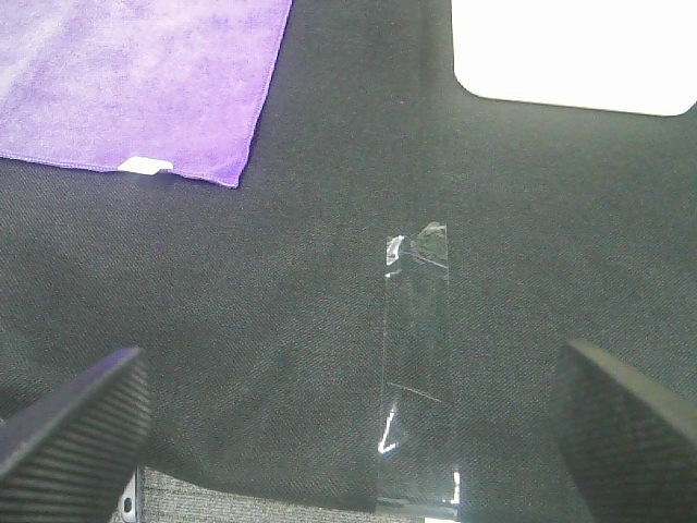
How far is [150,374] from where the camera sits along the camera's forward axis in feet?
1.077

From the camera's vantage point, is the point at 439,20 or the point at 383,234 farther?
the point at 439,20

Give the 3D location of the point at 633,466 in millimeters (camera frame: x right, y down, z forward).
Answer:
(48, 38, 93)

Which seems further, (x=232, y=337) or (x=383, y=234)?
(x=383, y=234)

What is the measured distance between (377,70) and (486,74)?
0.329 feet

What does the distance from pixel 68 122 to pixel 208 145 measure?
11.4 centimetres

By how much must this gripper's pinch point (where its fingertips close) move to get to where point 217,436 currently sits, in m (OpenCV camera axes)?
(-0.075, 0.079, 0.192)

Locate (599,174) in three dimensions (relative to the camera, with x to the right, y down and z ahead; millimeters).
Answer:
(203, -55, 445)

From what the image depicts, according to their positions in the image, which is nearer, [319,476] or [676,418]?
[676,418]

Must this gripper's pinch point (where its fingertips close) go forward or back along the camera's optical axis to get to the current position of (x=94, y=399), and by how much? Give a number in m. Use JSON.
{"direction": "back", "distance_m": 0.025}

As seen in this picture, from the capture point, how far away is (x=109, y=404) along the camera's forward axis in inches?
3.98

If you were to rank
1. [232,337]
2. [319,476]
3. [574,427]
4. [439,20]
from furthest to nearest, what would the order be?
[439,20]
[232,337]
[319,476]
[574,427]

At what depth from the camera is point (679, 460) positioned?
0.080 meters

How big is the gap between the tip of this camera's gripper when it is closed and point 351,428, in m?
0.214

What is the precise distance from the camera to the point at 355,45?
51.5 centimetres

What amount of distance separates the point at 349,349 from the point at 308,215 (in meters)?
0.109

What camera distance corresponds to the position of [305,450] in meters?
0.311

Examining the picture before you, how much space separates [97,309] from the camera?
0.349 meters

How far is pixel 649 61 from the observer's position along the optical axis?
52.8 cm

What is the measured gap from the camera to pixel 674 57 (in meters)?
0.535

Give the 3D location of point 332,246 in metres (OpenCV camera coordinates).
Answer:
(-0.012, 0.003, 0.389)

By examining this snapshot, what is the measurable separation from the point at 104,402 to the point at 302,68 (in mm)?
436

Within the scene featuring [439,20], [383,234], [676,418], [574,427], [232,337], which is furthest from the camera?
[439,20]

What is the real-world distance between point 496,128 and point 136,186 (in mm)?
295

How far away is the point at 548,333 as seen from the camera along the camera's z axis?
36.3 cm

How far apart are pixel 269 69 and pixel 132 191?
170mm

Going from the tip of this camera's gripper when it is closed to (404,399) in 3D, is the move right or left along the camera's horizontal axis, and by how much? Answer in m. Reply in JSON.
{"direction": "right", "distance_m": 0.034}
